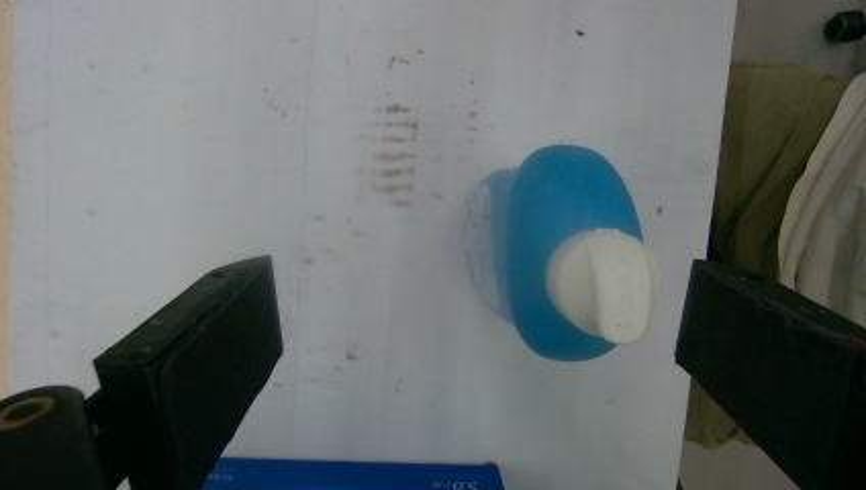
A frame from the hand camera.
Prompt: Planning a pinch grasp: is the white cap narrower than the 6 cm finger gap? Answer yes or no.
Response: Yes.

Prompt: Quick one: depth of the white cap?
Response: 12.9 cm.

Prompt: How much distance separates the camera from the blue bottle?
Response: 13.8 cm.

